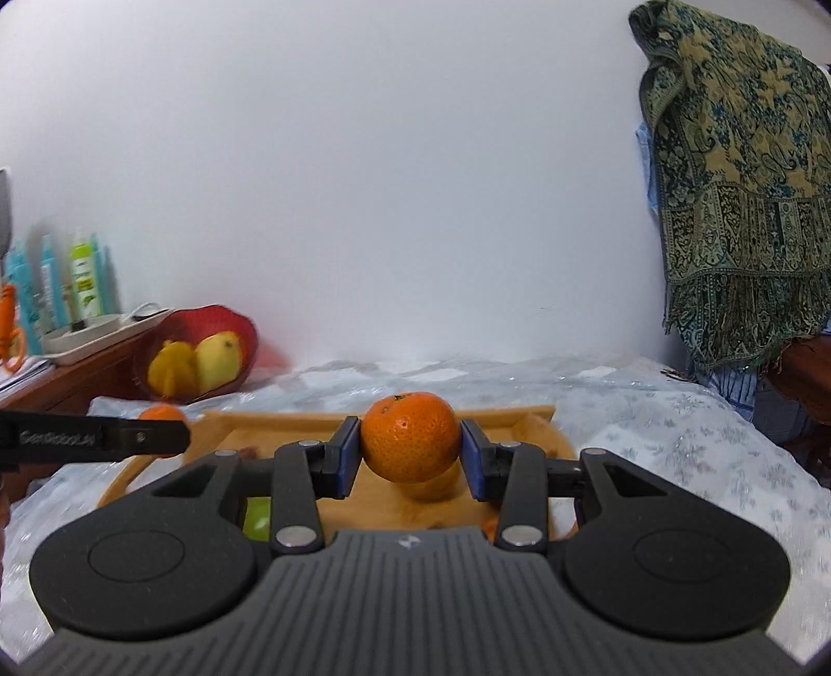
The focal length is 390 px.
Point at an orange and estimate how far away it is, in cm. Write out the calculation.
Location: (411, 435)
Endpoints: (361, 442), (460, 432)
Apparent size = sqrt((460 - 361)^2 + (442 - 432)^2) = 100 px
Real size ≈ 3.2 cm
Distance = focal length * real size / apparent size = 390 * 3.2 / 100 = 12.5 cm
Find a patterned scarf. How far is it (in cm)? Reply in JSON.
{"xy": [737, 238], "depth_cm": 41.8}
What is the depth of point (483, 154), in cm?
57.9
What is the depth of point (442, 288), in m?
0.647
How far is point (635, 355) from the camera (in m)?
0.596
